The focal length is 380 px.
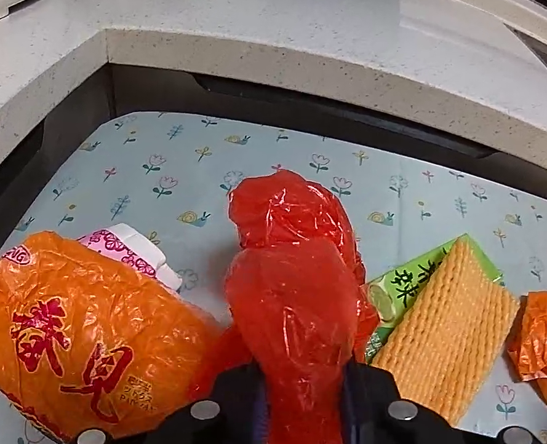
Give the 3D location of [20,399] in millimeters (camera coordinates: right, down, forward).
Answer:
(-105, 70, 116)

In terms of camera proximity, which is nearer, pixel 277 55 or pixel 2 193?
pixel 2 193

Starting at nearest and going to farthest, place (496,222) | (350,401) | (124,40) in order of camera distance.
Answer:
(350,401) < (496,222) < (124,40)

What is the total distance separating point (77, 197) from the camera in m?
0.260

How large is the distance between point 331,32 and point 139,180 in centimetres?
22.6

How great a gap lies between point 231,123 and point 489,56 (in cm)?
34.3

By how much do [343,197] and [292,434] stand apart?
0.684ft

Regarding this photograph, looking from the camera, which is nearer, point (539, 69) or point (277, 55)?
point (277, 55)

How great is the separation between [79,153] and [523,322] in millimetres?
361

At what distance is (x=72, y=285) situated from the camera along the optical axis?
14.0cm

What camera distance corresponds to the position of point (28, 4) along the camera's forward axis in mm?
373

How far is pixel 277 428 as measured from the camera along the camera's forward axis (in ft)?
0.321

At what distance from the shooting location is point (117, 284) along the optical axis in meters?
0.154

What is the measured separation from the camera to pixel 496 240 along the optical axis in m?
0.269

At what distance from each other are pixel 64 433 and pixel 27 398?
0.021m

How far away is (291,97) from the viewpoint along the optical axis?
0.329 metres

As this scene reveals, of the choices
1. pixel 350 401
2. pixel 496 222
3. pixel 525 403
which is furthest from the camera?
pixel 496 222

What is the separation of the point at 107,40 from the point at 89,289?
27.6 centimetres

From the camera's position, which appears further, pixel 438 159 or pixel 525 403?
pixel 438 159

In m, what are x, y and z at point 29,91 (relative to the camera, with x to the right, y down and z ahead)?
(-0.186, -0.100, 0.232)

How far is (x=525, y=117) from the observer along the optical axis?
11.31 inches

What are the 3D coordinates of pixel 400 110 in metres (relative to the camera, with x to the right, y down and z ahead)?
(0.110, -0.100, 0.311)

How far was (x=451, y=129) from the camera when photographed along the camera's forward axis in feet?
1.019
